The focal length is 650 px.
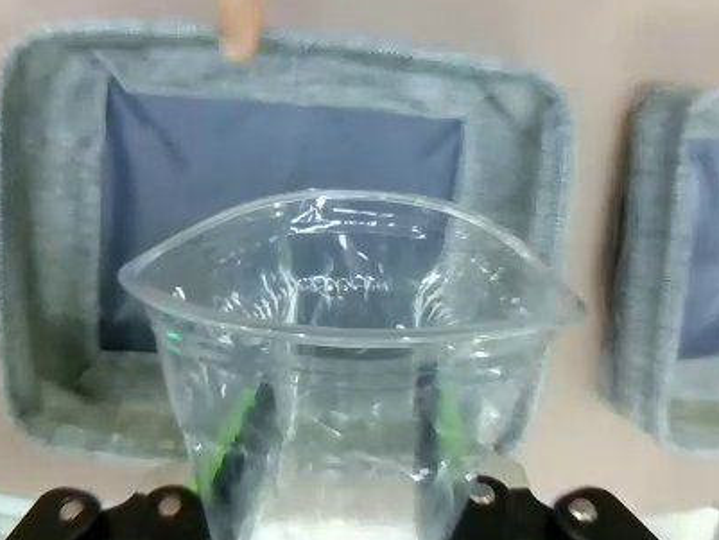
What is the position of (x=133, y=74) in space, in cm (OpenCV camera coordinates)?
(-12.4, -10.8, 33.4)

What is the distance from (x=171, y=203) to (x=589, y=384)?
30.2 centimetres

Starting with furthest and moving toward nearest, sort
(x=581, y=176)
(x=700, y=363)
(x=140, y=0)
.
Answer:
(x=700, y=363) > (x=581, y=176) > (x=140, y=0)

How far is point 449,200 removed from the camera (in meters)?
0.377

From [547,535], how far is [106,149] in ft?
1.037

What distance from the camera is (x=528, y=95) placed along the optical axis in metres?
0.330

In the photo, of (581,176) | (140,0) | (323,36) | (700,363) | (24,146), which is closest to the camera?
(323,36)

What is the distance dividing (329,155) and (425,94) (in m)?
0.065

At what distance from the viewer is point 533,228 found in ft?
1.117

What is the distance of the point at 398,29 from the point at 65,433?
29.6 cm

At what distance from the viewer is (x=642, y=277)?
37.0cm

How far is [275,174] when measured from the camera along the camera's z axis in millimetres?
366

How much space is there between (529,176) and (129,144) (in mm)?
224

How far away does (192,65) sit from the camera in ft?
1.114

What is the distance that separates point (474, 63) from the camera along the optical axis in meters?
0.295

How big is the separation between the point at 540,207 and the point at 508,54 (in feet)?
0.345

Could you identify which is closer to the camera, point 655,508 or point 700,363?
point 700,363

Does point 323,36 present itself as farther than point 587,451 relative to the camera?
No

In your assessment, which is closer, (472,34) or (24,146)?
(24,146)

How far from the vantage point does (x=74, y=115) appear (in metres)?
0.334

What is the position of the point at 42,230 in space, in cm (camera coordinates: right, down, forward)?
(-18.1, -2.2, 34.1)

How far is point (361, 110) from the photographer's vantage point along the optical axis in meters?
0.362

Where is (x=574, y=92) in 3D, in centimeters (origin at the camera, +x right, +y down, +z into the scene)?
(13.7, -11.0, 38.5)
